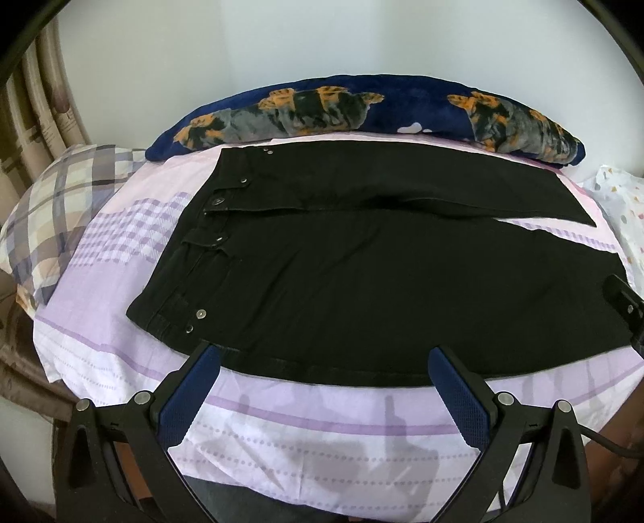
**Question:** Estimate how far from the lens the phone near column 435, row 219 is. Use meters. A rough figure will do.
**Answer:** There isn't a phone in this view.

**Question:** I want to know how far the spot at pixel column 358, row 357 is from the camera. Use meters. A rough figure will do.
**Answer:** About 0.18m.

**Question:** Point to the black pants, then give the depth in meters.
**Answer:** column 382, row 281, 0.22m

